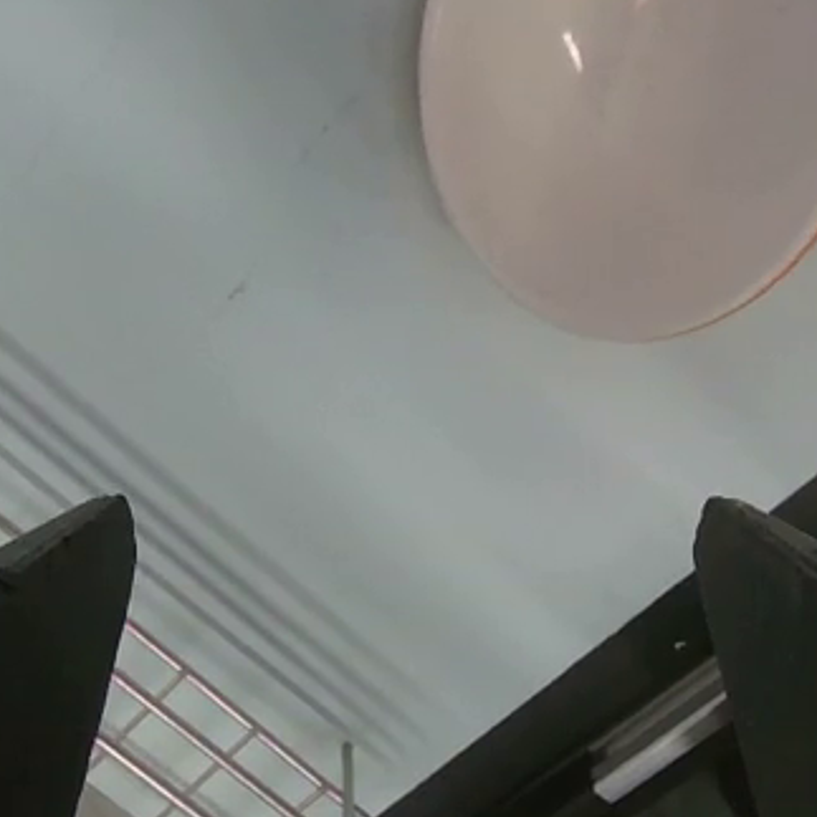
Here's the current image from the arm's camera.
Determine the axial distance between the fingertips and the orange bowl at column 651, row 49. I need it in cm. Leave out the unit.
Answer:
15.4
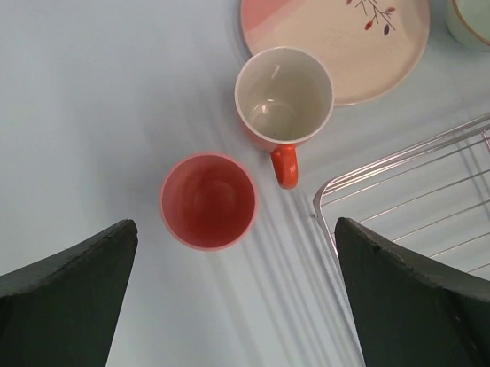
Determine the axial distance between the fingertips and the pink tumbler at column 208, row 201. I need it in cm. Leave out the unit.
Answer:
14.6
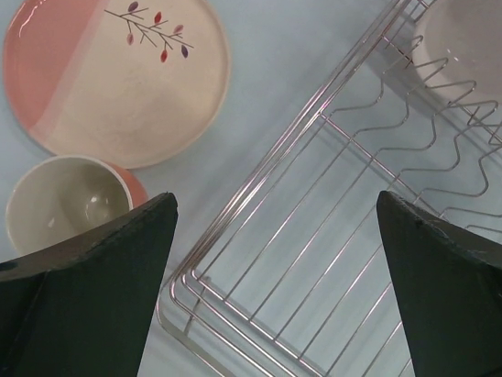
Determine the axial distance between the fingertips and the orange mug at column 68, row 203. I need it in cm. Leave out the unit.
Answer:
8.4
